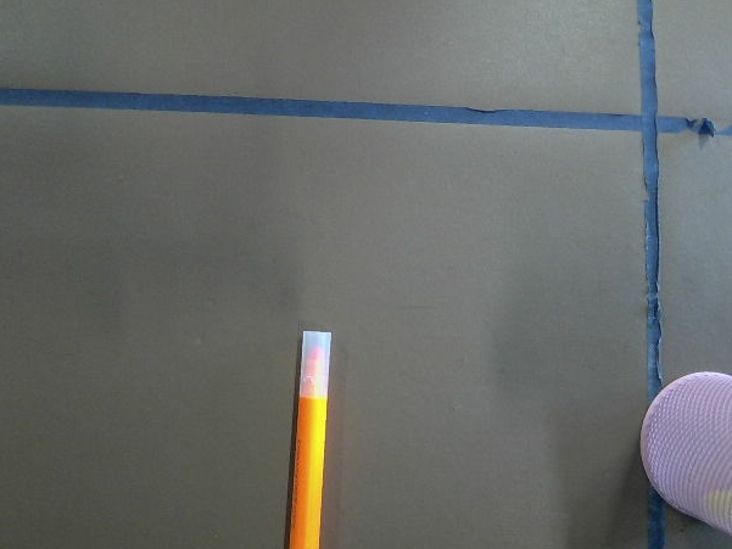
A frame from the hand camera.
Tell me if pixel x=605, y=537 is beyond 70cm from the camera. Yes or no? no
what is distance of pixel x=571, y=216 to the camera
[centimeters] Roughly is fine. about 33cm
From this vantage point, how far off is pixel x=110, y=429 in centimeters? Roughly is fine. about 31cm
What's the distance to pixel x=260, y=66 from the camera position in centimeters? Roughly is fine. about 33cm
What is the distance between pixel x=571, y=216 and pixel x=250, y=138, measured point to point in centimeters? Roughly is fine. about 19cm
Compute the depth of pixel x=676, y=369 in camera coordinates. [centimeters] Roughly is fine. about 33cm
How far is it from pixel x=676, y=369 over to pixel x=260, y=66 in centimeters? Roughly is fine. about 30cm
